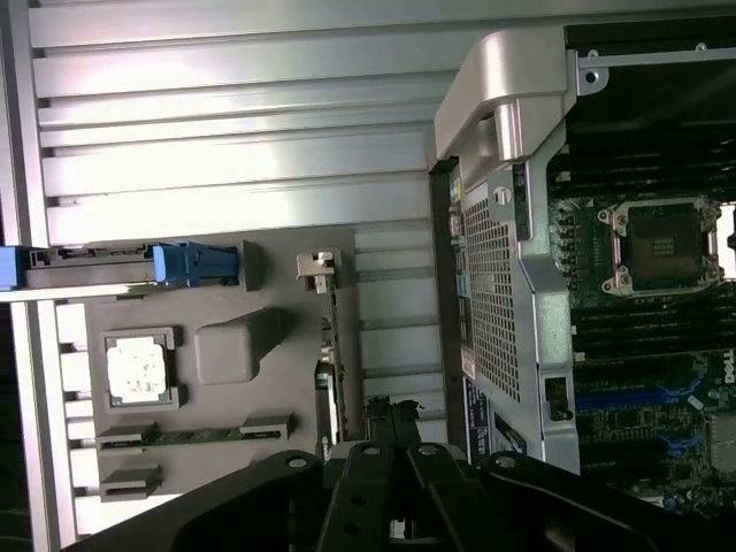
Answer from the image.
(1) What's the extra depth of the spot at column 339, row 33 beyond the gpu at column 330, row 358 in inches?
Solution: 2.9
(2) How far is the spot at column 188, row 477 from where the picture was taken in inches?
Solution: 14.4
(3) Please identify which of the spot at column 198, row 37 and the spot at column 505, row 124 is nearest the camera.
Solution: spot at column 505, row 124
